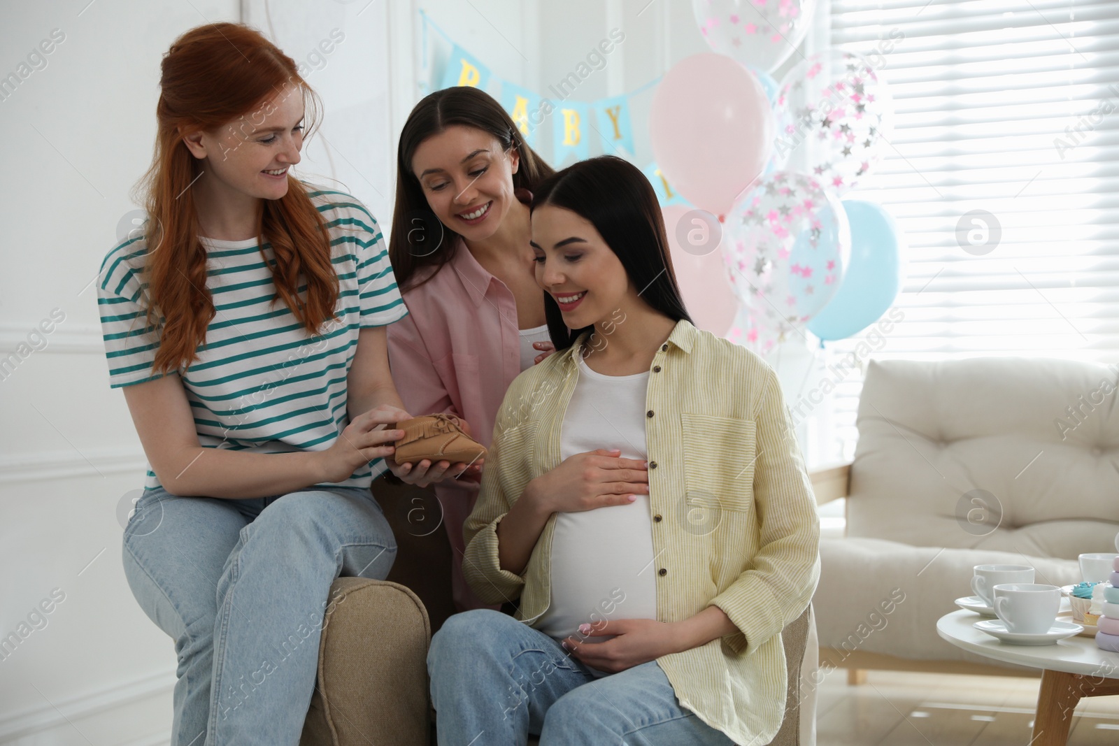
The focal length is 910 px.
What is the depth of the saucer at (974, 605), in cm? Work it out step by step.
Edge pixels: (955, 600), (995, 613)
Physical size ≈ 7.9 cm
Size in pixels = √((995 − 955)² + (613 − 600)²) = 42 px
Distance = focal length × physical size / size in pixels = 910 × 7.9 / 42 = 171.2 cm
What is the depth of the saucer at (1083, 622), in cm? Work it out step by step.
Edge pixels: (1056, 619), (1097, 629)
Physical size ≈ 7.1 cm
Size in pixels = √((1097 − 1056)² + (629 − 619)²) = 42 px
Distance = focal length × physical size / size in pixels = 910 × 7.1 / 42 = 153.8 cm
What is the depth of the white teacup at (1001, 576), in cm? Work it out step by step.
Edge pixels: (970, 582), (1034, 582)
Physical size ≈ 11.6 cm
Size in pixels = 1034 − 970 = 64 px
Distance = focal length × physical size / size in pixels = 910 × 11.6 / 64 = 164.9 cm
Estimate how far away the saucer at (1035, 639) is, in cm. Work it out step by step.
Edge pixels: (974, 627), (1083, 630)
Physical size ≈ 17.7 cm
Size in pixels = √((1083 − 974)² + (630 − 627)²) = 109 px
Distance = focal length × physical size / size in pixels = 910 × 17.7 / 109 = 147.8 cm
